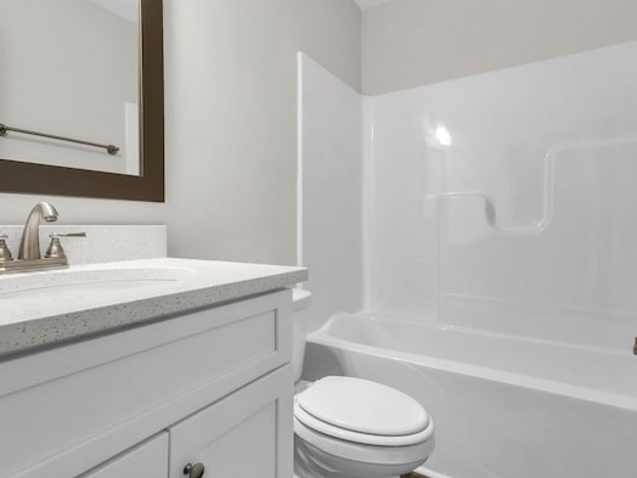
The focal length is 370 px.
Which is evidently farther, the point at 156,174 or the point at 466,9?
the point at 466,9

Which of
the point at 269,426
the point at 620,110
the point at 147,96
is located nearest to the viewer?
the point at 269,426

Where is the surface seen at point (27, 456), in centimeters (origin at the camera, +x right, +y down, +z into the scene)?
(-31, 23, 39)

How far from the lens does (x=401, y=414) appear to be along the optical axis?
107 centimetres

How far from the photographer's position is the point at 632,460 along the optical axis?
1139 millimetres

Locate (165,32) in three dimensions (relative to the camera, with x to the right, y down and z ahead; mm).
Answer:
(-488, -659, 1173)

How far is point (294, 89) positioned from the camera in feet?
5.84

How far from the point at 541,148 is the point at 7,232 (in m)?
2.20

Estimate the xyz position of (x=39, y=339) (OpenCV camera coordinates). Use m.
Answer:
(-0.30, 0.11, 0.39)

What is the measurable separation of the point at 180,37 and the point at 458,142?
157 centimetres

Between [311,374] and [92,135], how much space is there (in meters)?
1.30

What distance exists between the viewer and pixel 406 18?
230 cm

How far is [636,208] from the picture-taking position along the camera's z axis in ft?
5.81

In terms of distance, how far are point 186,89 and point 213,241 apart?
20.8 inches

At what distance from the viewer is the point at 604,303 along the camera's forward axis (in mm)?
1827

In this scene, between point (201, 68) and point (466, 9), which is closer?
point (201, 68)

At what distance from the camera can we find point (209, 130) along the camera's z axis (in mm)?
1329

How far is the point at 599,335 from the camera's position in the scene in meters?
1.83

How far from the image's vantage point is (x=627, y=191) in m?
1.78

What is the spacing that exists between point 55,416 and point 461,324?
2052 millimetres

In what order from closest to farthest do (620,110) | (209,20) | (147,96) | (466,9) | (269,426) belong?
(269,426)
(147,96)
(209,20)
(620,110)
(466,9)

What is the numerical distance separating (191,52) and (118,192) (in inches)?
22.1

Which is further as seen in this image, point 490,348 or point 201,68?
point 490,348
